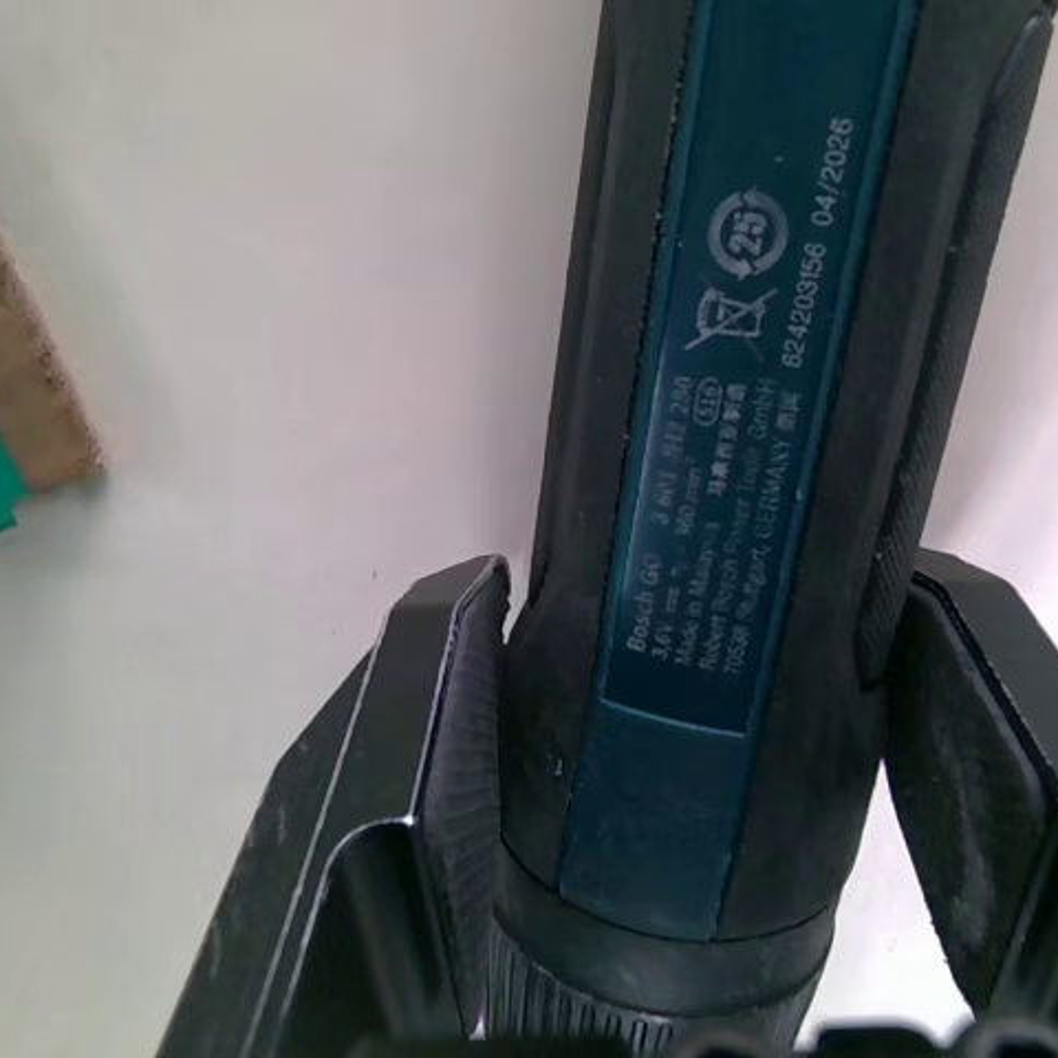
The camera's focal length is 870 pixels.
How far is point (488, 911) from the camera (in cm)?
7.5
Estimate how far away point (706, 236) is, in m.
0.06
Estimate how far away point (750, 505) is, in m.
0.07
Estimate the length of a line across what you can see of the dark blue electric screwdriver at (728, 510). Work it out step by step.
Actual span ~ 3.3 cm
Edge pixels: (544, 483), (917, 538)
Span in the image = sqrt((917 - 544)**2 + (538 - 483)**2) = 377 px
